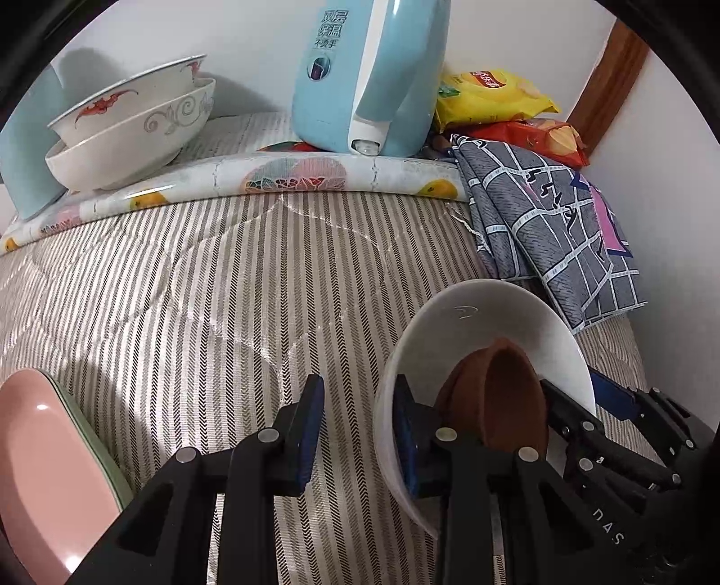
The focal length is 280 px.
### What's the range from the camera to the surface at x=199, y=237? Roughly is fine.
0.17 m.

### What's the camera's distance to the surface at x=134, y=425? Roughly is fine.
0.11 m.

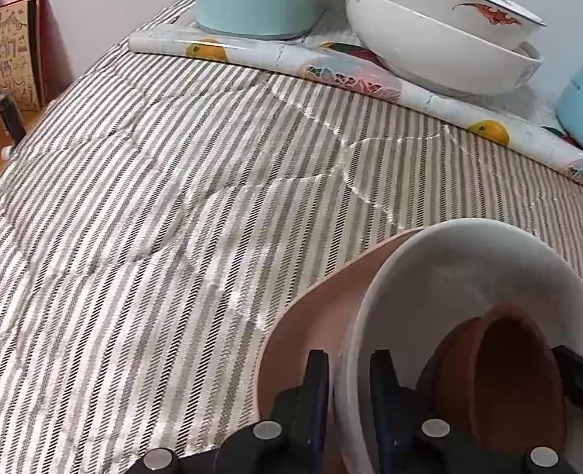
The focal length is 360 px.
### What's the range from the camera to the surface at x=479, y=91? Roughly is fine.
0.25 m.

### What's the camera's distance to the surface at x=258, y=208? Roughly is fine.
0.20 m.

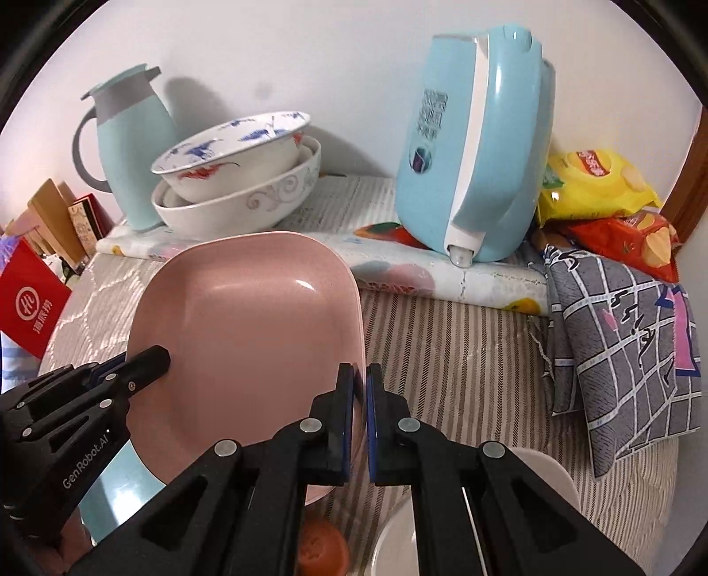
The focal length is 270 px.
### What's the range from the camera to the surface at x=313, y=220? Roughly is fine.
0.29 m.

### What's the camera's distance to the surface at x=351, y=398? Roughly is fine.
0.09 m.

